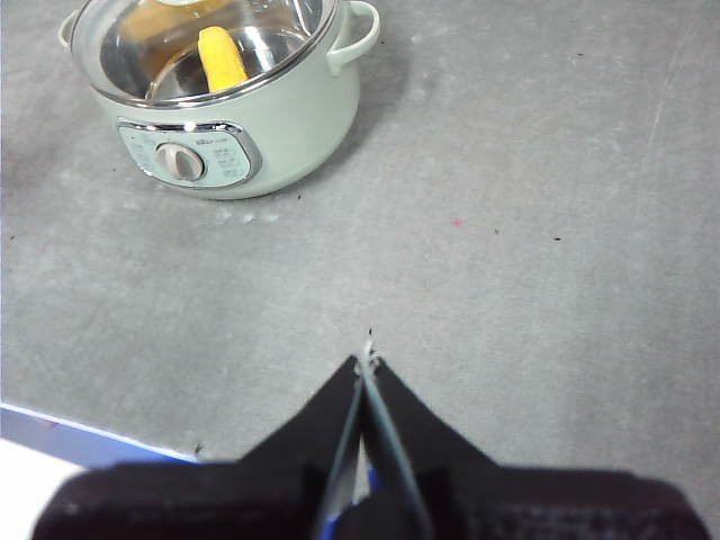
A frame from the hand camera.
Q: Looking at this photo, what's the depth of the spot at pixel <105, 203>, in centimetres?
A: 52.9 cm
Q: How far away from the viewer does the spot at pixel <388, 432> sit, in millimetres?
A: 91 mm
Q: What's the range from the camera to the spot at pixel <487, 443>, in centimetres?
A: 37.2 cm
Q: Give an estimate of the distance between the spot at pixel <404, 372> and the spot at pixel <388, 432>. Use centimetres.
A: 32.1 cm
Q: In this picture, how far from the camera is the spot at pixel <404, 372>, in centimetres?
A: 40.6 cm
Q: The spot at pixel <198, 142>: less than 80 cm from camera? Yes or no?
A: yes
